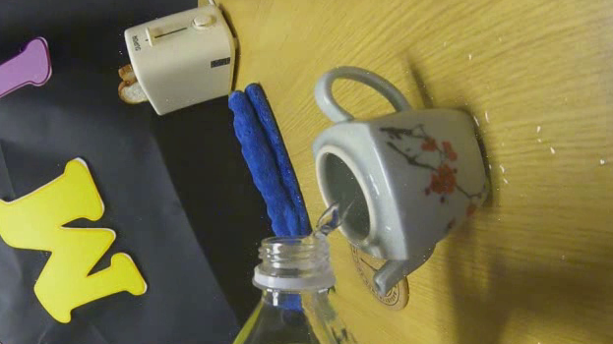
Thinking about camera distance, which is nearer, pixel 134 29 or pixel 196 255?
pixel 134 29

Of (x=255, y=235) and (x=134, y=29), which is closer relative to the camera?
(x=134, y=29)

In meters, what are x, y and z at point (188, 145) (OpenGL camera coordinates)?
(-0.223, 0.063, -0.574)

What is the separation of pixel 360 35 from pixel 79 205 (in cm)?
60.3

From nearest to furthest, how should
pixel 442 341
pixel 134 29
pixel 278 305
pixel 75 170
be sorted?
pixel 278 305
pixel 442 341
pixel 134 29
pixel 75 170

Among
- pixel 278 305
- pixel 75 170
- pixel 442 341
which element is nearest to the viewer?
pixel 278 305

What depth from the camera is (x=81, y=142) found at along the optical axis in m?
0.522

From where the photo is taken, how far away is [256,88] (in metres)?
0.377

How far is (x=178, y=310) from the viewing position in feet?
1.778

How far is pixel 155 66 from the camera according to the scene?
35.8 cm

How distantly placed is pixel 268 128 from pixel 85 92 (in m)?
0.440

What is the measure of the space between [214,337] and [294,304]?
0.602 meters

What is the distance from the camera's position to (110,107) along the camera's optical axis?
1.757 feet

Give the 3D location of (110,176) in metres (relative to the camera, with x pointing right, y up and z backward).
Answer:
(-0.377, 0.007, -0.530)

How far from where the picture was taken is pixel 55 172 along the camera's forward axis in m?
0.502

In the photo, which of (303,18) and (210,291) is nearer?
(303,18)

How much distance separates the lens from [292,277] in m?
0.100

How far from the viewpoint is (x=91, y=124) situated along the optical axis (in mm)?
526

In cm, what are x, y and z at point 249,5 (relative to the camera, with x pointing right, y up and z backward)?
(-5.9, 21.6, -30.5)

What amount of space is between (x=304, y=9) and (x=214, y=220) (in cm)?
46.9

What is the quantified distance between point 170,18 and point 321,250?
42.1 cm

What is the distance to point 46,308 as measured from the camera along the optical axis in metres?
0.460

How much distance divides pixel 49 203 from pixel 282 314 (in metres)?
0.647
